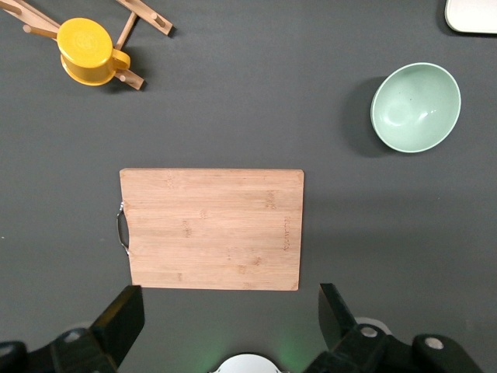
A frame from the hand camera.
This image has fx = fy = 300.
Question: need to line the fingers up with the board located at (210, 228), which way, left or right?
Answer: left

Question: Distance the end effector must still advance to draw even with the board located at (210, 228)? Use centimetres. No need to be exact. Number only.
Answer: 40

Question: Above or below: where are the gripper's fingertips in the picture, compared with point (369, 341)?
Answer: above

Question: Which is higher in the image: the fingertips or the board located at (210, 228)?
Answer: the board located at (210, 228)

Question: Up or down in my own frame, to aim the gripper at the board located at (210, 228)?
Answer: down

